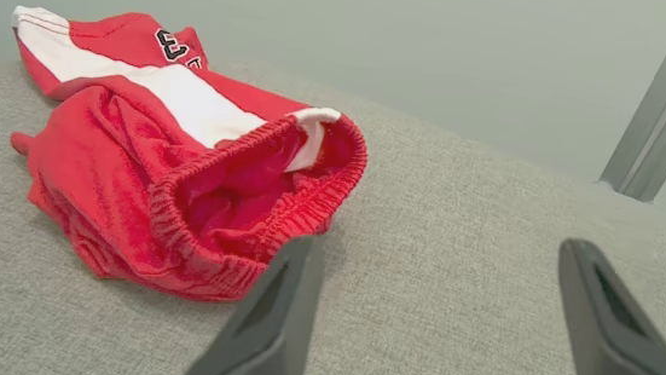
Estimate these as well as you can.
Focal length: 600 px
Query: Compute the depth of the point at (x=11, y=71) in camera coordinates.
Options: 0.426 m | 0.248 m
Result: 0.426 m
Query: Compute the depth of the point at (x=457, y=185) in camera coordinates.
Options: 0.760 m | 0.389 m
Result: 0.389 m
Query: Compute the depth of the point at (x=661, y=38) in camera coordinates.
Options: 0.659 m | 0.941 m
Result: 0.659 m
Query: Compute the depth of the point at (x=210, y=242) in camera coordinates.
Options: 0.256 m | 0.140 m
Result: 0.256 m
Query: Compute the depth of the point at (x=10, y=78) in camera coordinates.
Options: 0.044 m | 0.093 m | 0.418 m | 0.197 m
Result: 0.418 m
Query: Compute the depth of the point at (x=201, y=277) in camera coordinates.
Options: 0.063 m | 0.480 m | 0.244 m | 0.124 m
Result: 0.244 m
